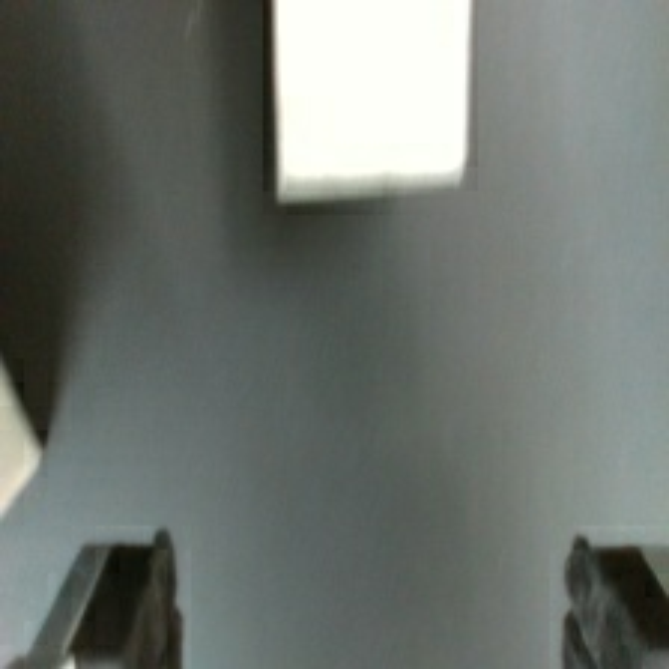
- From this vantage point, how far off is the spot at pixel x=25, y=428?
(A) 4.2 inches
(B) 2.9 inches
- A
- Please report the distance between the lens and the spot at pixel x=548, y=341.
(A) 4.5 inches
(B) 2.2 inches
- A
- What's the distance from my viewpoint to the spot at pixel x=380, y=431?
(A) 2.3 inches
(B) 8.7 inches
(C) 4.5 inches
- C
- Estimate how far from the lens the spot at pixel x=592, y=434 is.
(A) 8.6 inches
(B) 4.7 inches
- B
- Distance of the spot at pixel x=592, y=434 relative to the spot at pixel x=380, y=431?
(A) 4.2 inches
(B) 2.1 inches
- B
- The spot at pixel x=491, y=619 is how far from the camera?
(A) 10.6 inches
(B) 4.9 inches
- B
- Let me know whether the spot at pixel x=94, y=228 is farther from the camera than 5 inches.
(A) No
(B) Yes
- A
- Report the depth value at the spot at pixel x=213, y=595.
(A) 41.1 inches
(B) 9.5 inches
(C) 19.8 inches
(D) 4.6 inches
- D
